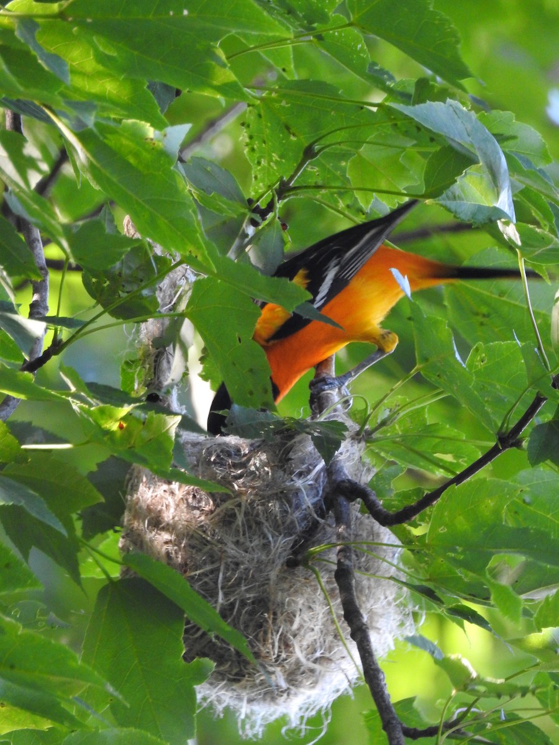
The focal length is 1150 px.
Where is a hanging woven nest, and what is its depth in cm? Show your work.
Location: (258, 554)
Edge pixels: (124, 226), (329, 706)
Span in pixels = sqrt((329 - 124)**2 + (706 - 226)**2) = 522 px
Physical span ~ 23.2 cm
Distance = focal length * physical span / span in pixels = 1150 * 23.2 / 522 = 51.1 cm
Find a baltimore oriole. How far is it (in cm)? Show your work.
Location: (344, 300)
Edge pixels: (208, 418), (411, 253)
Span in pixels = sqrt((411 - 208)**2 + (418 - 253)**2) = 262 px
Physical span ~ 14.9 cm
Distance = focal length * physical span / span in pixels = 1150 * 14.9 / 262 = 65.4 cm
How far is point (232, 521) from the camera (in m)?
0.506
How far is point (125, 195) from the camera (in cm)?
34.9
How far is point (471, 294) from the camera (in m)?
0.555
